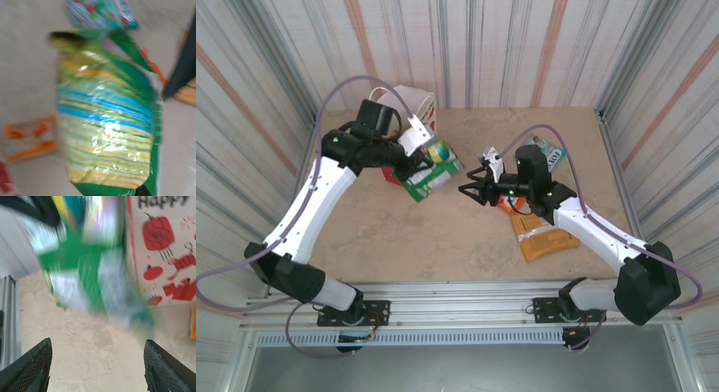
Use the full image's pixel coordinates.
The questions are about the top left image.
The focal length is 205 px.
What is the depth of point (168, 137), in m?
0.413
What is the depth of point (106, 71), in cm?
7.2
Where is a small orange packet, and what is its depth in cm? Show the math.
Pixel: (28, 139)
Edges: (4, 144), (54, 133)
Size in the image = √((54 - 4)² + (144 - 133)²) = 51 px
True size ≈ 10.2 cm
Distance = focal length × true size / size in the image = 205 × 10.2 / 51 = 41.0 cm
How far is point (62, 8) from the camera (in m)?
0.519
